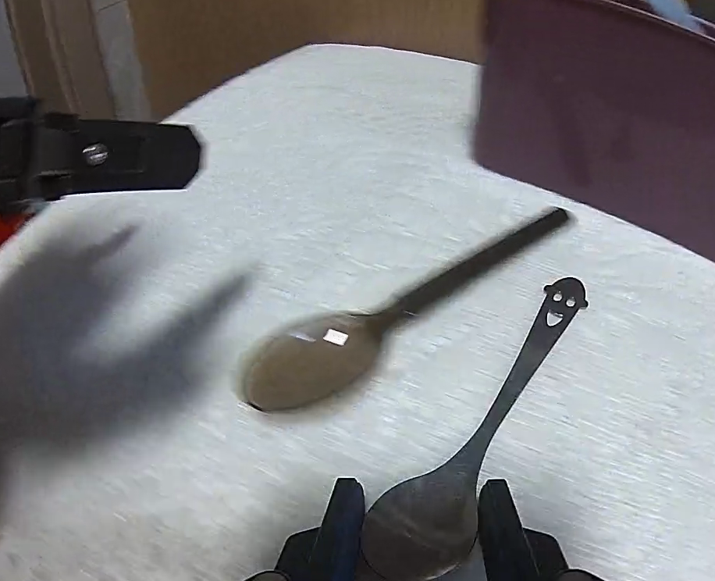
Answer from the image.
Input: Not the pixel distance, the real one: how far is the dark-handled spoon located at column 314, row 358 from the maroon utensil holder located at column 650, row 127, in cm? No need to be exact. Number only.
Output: 17
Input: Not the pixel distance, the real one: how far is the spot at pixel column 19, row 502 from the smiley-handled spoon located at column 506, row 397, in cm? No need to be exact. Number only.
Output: 17
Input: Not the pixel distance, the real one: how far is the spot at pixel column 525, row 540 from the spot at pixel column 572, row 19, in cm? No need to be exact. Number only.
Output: 20
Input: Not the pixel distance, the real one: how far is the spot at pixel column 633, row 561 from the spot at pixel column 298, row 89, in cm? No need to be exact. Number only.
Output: 35
